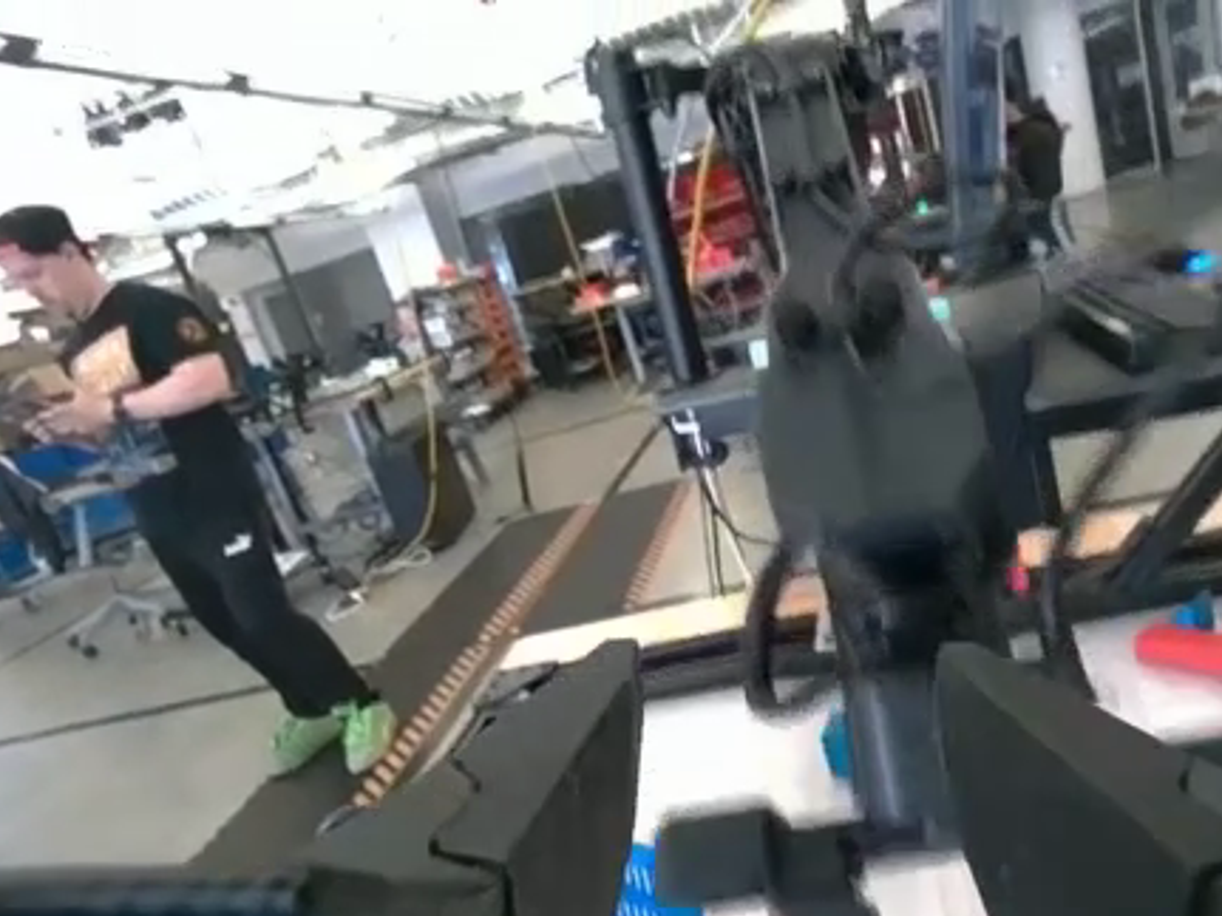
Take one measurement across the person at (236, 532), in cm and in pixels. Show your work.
Actual size: about 166.7 cm
Endpoints: (3, 213), (387, 738)
Size in the image = sqrt((387 - 3)^2 + (738 - 213)^2) = 650 px
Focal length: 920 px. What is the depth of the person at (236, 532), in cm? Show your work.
Depth = focal length * actual size / size in the image = 920 * 166.7 / 650 = 235.9 cm
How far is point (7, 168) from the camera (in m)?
4.304
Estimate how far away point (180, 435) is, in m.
2.281
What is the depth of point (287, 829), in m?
2.434
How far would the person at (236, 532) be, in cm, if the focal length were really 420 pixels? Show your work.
Depth = focal length * actual size / size in the image = 420 * 166.7 / 650 = 107.7 cm
